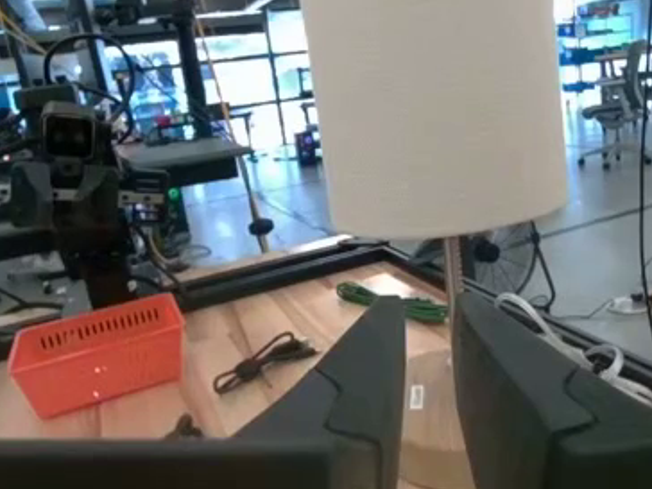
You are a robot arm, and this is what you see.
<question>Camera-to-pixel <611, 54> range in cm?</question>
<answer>426.7 cm</answer>
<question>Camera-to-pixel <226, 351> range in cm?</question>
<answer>62.9 cm</answer>
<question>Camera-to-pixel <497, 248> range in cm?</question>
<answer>261.5 cm</answer>
